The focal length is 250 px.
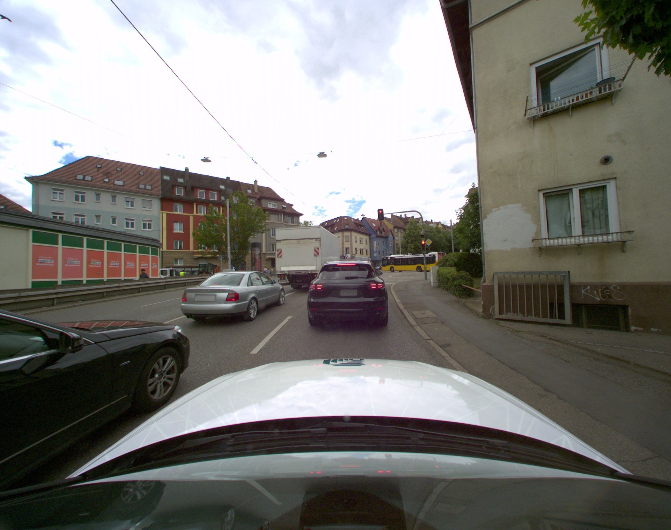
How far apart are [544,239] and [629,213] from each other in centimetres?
138

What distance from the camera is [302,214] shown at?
58.8 m

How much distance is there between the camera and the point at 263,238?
176 ft

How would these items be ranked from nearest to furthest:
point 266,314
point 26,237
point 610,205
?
point 610,205 → point 266,314 → point 26,237

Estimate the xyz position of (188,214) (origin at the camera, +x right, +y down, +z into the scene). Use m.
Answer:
(-27.39, -8.69, 45.34)

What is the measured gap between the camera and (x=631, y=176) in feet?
16.3

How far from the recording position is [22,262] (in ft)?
34.8

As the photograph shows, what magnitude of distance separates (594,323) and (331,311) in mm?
5553

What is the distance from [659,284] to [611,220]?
1383 millimetres

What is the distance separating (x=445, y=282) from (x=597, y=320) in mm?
5321

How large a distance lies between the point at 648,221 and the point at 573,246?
1152 millimetres

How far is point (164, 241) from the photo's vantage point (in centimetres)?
4294

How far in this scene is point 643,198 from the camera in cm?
487

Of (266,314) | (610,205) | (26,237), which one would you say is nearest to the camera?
(610,205)

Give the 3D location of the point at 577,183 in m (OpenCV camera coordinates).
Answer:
(5.11, -1.70, 5.41)

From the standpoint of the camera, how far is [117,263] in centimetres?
1527

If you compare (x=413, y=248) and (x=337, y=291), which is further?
(x=413, y=248)

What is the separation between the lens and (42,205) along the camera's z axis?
34770 mm

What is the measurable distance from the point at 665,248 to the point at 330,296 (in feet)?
21.2

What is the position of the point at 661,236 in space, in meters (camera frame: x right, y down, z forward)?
(6.04, -0.49, 4.72)

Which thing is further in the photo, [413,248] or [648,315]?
[413,248]

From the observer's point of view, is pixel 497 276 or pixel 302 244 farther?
pixel 302 244

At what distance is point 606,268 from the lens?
512cm
